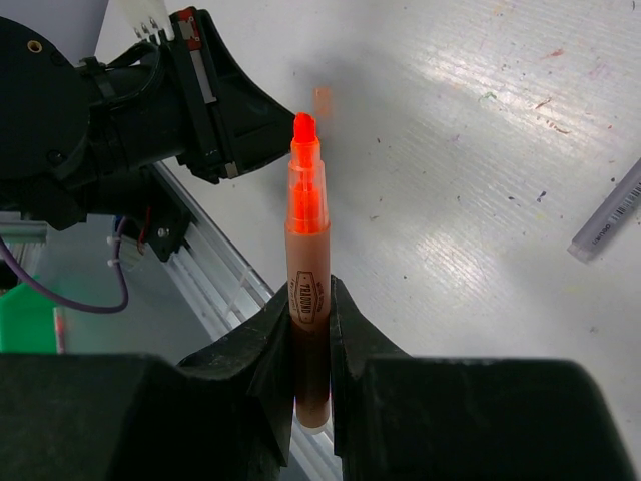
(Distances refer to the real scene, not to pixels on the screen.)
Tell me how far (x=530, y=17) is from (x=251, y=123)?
0.18 meters

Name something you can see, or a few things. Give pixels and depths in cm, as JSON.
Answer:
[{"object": "blurred cap", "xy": [323, 97], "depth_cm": 31.6}, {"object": "orange-red pen", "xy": [305, 200], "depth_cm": 8.7}, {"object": "pale grey-purple pen", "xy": [609, 214], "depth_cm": 19.3}]

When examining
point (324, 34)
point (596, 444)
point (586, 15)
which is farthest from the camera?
point (324, 34)

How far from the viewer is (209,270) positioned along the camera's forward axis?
40.4 cm

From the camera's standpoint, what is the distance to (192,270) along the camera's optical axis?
0.42m

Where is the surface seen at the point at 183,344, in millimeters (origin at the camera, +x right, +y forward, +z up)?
(-158, 430, -116)

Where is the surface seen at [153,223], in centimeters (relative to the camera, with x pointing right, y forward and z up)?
(-20.2, 45.3, 1.7)

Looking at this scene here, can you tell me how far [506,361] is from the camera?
0.114 feet

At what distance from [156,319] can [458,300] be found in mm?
364

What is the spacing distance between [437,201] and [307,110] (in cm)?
13.9

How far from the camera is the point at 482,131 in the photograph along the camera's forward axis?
0.783ft

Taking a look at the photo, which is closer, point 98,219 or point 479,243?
point 479,243

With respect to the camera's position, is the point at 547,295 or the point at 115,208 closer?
the point at 547,295

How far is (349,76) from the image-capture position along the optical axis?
301mm

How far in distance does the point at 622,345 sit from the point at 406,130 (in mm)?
176

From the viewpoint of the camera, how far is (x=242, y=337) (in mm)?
91

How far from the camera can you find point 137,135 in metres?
0.22

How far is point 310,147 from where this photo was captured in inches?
3.24
